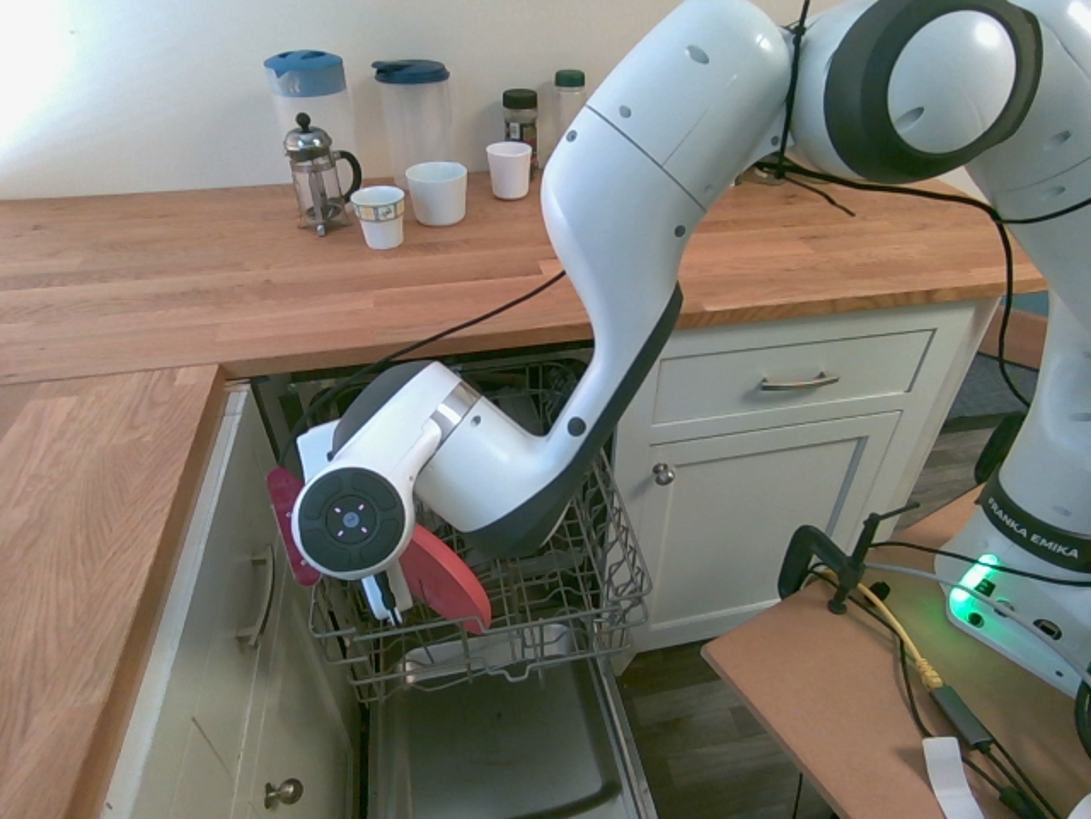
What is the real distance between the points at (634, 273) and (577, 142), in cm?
8.7
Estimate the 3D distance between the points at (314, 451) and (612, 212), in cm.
34.0
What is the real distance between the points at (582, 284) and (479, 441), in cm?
14.5
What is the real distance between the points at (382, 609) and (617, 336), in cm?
32.9
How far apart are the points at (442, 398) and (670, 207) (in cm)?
21.4
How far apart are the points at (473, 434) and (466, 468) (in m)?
0.03
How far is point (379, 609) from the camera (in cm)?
60.7
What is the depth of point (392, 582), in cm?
61.0
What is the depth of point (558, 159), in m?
0.42
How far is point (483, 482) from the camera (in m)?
0.50
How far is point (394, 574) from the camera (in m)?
0.61
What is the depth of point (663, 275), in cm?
43.4
